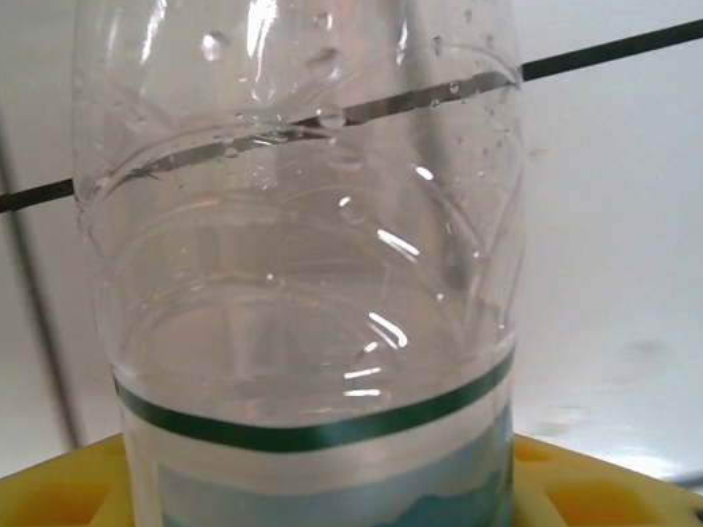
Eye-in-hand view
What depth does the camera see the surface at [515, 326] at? 12 centimetres
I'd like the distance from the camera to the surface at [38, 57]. 12 centimetres
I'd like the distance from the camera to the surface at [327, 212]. 12 centimetres
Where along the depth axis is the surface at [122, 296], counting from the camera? 12 centimetres
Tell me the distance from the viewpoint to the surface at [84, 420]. 13 centimetres
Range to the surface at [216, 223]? 12 centimetres
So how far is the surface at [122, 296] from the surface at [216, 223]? 3 centimetres
